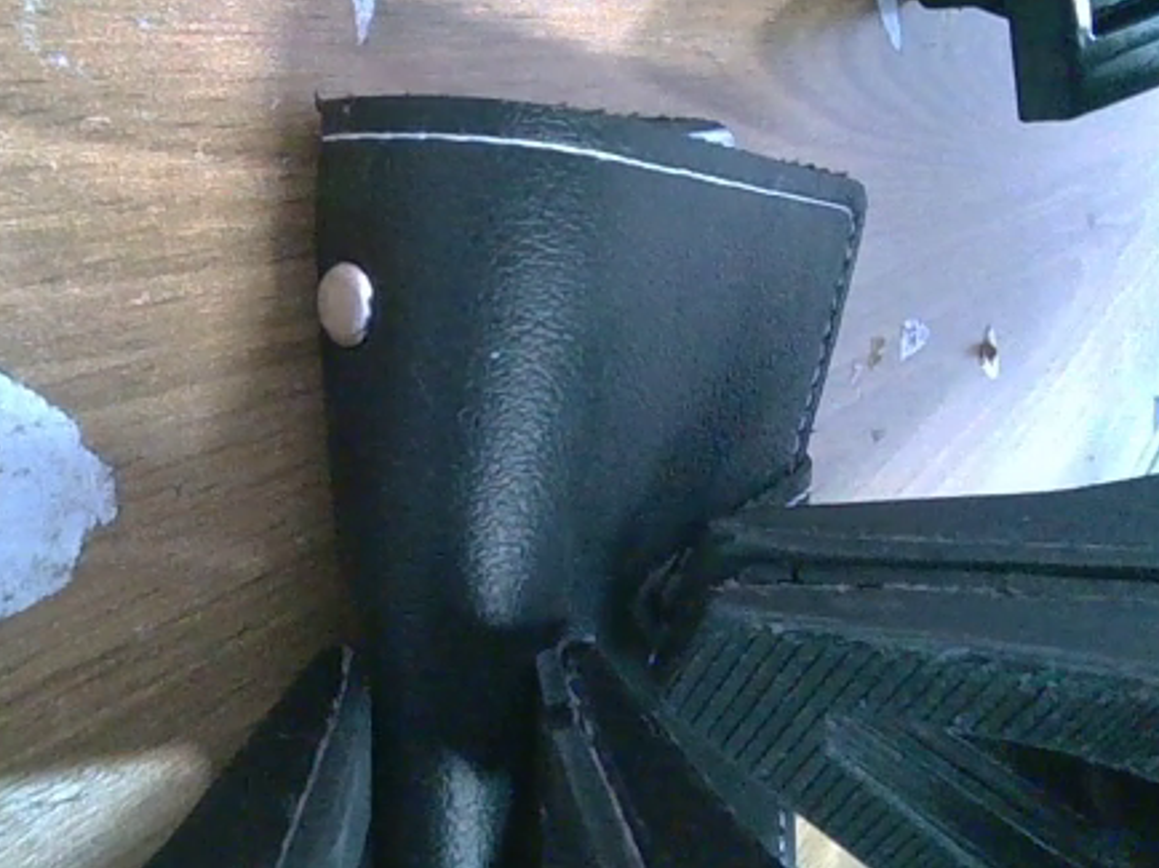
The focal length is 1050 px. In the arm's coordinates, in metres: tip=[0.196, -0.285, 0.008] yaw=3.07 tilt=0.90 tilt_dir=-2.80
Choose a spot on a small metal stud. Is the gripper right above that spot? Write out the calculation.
Small metal stud: pixel (348, 295)
Spot straight below the gripper: (375, 679)
Error right in the picture ≈ -0.012 m
Error up in the picture ≈ 0.038 m
Picture right, in the arm's axes = (cos(yaw), sin(yaw)) = (cos(3.07), sin(3.07)) = (-0.997, 0.072)
Picture up, in the arm's axes = (-sin(yaw), cos(yaw)) = (-0.072, -0.997)
Move = error right × picture right + error up × picture up = -0.012 × (-0.997, 0.072) + 0.038 × (-0.072, -0.997) = (0.009, -0.039) m
New position = tip + move = (0.196, -0.285) + (0.009, -0.039) = (0.205, -0.324) m
Distance to move = √(0.009² + (-0.039)²) = 0.040 m
Lined up (within 0.02 m)? 0.040 ≥ 0.02, so no
